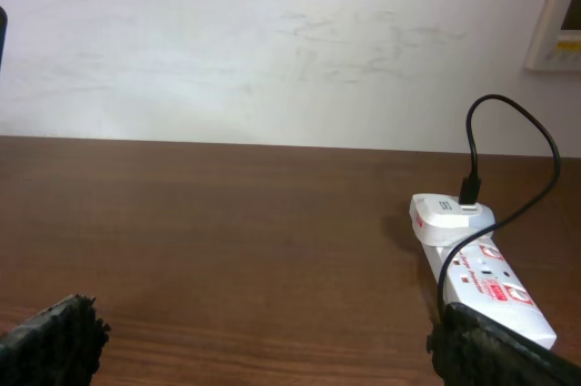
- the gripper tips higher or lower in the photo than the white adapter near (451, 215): lower
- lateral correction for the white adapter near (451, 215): right
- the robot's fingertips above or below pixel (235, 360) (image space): above
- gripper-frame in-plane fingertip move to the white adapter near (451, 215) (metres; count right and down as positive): 0.170, 0.096
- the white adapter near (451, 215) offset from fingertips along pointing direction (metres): 0.227
